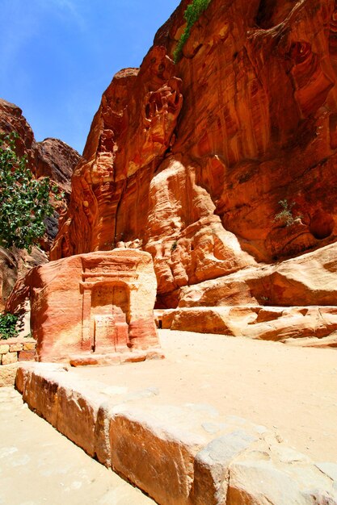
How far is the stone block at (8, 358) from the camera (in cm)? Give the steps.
Opposite edges: (1, 358), (17, 358)
Physical size: about 34.5 cm
Size in the image = 17 - 1 = 16 px
Focal length: about 290 px
Depth = focal length * physical size / size in the image = 290 * 34.5 / 16 = 625.3 cm
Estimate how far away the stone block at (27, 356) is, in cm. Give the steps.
Opposite edges: (18, 356), (35, 355)
Physical size: about 37.4 cm
Size in the image = sqrt((35 - 18)^2 + (356 - 355)^2) = 17 px
Depth = focal length * physical size / size in the image = 290 * 37.4 / 17 = 638.0 cm
